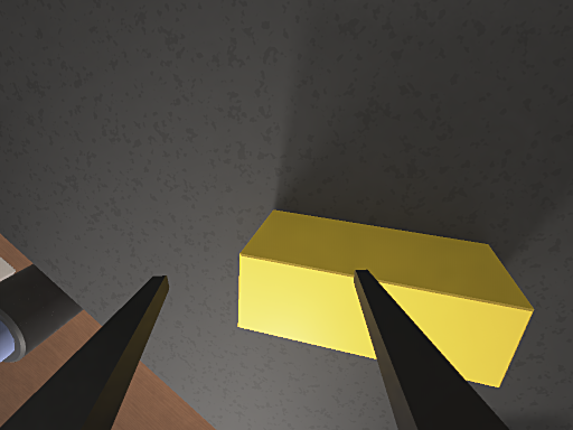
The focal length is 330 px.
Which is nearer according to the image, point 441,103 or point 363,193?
point 441,103

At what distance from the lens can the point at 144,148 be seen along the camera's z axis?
27.0 cm

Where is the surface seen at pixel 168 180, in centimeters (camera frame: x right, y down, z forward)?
(-9.7, -2.8, 27.6)

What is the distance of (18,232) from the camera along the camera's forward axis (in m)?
0.339

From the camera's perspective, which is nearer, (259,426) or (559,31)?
(559,31)

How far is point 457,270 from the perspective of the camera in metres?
0.197

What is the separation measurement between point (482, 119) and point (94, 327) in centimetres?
151.0

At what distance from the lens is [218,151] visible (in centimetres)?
25.6

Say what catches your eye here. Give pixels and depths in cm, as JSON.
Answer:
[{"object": "block", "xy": [411, 265], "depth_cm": 19.7}]

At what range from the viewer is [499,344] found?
0.581 ft

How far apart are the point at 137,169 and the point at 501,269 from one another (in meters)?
0.275

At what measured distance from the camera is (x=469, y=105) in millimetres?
206

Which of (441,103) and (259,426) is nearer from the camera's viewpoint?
(441,103)

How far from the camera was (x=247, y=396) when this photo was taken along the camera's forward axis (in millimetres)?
348

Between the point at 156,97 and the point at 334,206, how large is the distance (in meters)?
0.157

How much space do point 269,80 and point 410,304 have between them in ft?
0.550

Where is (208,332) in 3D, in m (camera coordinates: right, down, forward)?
(-0.076, 0.115, 0.328)

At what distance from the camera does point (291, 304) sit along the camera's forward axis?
0.199 m
